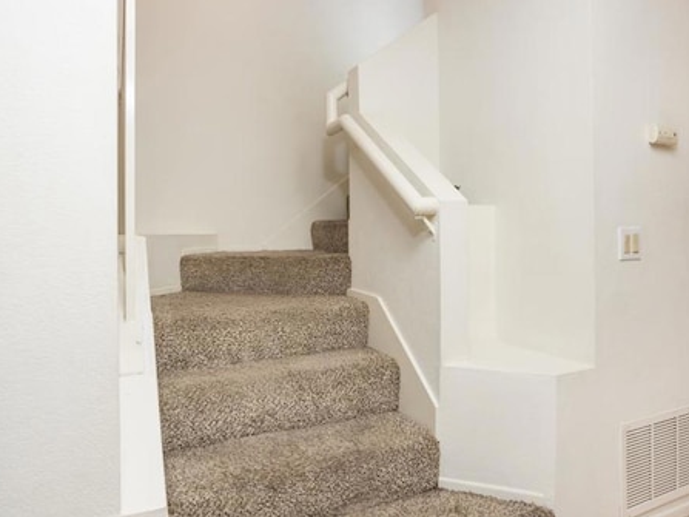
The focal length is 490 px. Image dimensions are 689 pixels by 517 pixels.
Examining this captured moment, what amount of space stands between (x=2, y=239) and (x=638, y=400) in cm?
206

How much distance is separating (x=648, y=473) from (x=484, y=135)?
1.48 m

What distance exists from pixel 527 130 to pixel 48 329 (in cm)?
175

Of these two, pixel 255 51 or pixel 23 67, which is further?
pixel 255 51

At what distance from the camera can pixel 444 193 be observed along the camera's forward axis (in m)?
1.81

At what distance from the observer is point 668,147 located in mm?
1903

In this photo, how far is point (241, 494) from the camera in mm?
1496

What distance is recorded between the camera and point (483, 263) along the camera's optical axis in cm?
208

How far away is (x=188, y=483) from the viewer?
1.48 m

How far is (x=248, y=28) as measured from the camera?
310 centimetres

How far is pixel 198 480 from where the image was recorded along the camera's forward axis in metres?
1.50

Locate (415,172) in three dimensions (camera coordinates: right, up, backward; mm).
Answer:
(281, 344, -1936)

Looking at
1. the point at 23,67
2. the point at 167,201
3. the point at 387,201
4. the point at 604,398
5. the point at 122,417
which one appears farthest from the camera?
the point at 167,201

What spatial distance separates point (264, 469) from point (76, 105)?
3.84ft

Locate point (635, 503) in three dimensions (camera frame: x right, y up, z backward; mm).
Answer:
(1082, -905, -1870)

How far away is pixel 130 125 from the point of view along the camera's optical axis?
143cm

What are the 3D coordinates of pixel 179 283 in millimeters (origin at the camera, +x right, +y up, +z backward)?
(-912, -132, -2767)

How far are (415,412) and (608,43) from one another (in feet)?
5.03

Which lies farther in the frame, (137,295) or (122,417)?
(137,295)

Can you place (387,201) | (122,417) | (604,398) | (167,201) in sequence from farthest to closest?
(167,201), (387,201), (604,398), (122,417)

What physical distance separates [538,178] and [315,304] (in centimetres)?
110

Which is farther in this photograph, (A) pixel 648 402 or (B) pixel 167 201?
(B) pixel 167 201

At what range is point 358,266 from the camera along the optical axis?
8.09 feet
